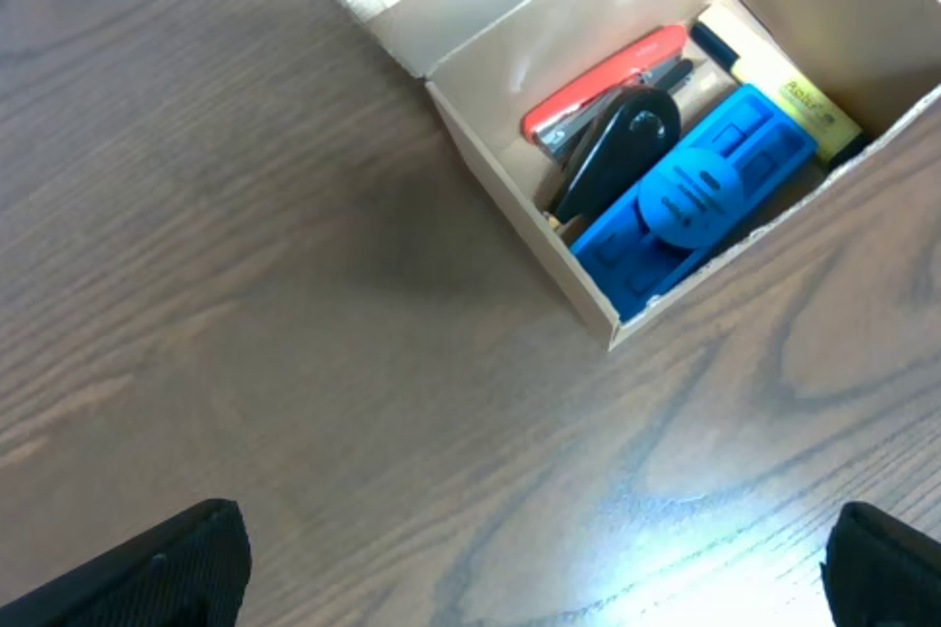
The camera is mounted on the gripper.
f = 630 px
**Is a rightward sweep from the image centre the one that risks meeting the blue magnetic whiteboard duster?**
Yes.

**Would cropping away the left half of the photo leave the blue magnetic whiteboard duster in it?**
Yes.

